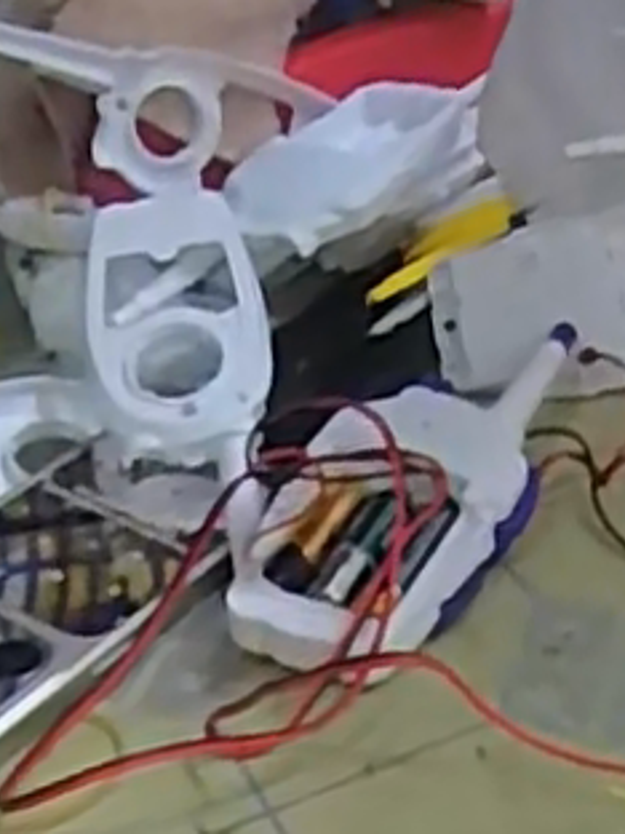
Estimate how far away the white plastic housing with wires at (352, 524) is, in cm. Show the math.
Opposite edges: (235, 641), (573, 325)
Actual span ≈ 14.1 cm
Span in pixels = √((573 - 235)² + (641 - 325)²) = 463 px
Focal length ≈ 1590 px
Distance from the camera = focal length · actual span / span in pixels = 1590 · 14.1 / 463 = 48.4 cm
